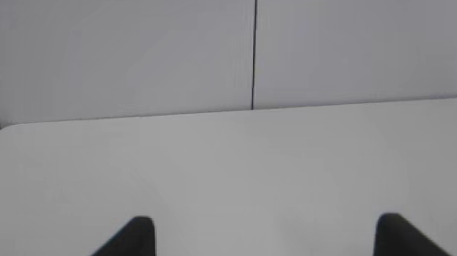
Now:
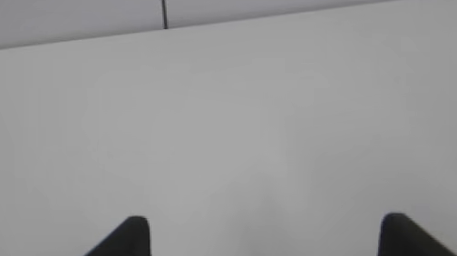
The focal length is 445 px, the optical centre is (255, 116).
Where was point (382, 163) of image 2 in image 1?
[392, 209]
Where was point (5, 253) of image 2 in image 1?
[191, 224]
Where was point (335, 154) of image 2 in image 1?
[365, 201]
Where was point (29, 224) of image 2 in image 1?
[201, 213]
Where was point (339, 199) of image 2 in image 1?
[362, 224]
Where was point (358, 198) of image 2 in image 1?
[373, 225]
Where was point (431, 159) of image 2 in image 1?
[423, 211]
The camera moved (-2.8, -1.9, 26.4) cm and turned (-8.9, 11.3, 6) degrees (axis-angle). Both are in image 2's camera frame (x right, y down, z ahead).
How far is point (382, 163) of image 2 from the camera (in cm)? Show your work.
Match in image 1: (392, 209)
Lens distortion: small
Corrected for the turn = (392, 209) rotated by (8.9, -11.3, -6) degrees = (304, 127)
Disparity in x = 304 - 382 = -78 px
Pixels from centre = 304 - 255 = 49 px
Depth = (focal length * move right - pixels from centre * move ahead) / disparity = (445 * (-2.8) - 49 * 26.4) / (-78) = (-1246 - 1293.6) / (-78) = -2539.6 / (-78) = 32.6 cm
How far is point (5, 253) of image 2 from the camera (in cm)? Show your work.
Match in image 1: (191, 224)
Lens distortion: small
Corrected for the turn = (191, 224) rotated by (8.9, -11.3, -6) degrees = (109, 167)
Disparity in x = 109 - 5 = 104 px
Pixels from centre = 109 - 255 = -146 px
Depth = (focal length * move right - pixels from centre * move ahead) / disparity = (445 * (-2.8) - (-146) * 26.4) / 104 = (-1246 - (-3854.4)) / 104 = 2608.4 / 104 = 25.1 cm
